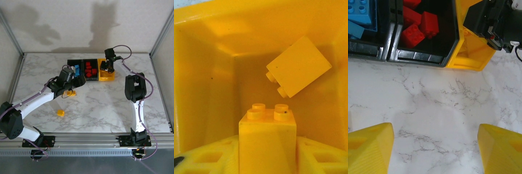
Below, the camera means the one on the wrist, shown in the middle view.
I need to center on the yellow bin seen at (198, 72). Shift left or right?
My answer: left.
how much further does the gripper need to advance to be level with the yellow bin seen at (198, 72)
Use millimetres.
Something like 24 millimetres.
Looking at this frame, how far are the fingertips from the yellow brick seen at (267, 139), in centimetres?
The fingertips are 2 centimetres from the yellow brick seen at (267, 139).
